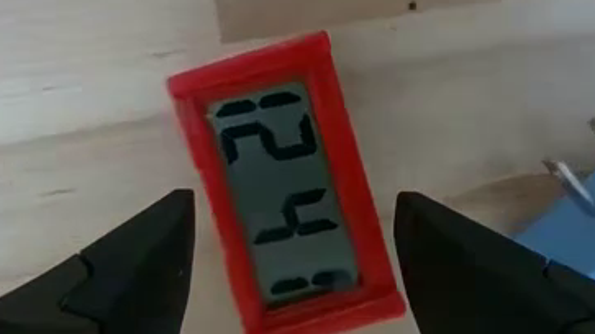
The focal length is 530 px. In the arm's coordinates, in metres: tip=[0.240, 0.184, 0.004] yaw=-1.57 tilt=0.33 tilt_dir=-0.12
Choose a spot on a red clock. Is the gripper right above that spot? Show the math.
Red clock: at (287, 213)
Where the gripper would land: (290, 208)
Gap right in the image ~ -0.001 m
Gap up in the image ~ -0.001 m
Image right, in the arm's axes = (cos(yaw), sin(yaw)) = (cos(-1.57), sin(-1.57)) = (0.001, -1.000)
Image up, in the arm's axes = (-sin(yaw), cos(yaw)) = (1.000, 0.001)
Move = gap right * image right + gap up * image up = -0.001 * (0.001, -1.000) + (-0.001) * (1.000, 0.001) = (-0.001, 0.001) m
Target = tip + move = (0.240, 0.184) + (-0.001, 0.001) = (0.239, 0.185) m
Distance to move = sqrt((-0.001)**2 + 0.001**2) = 0.001 m
Lined up (within 0.02 m)? 0.001 < 0.02, so yes
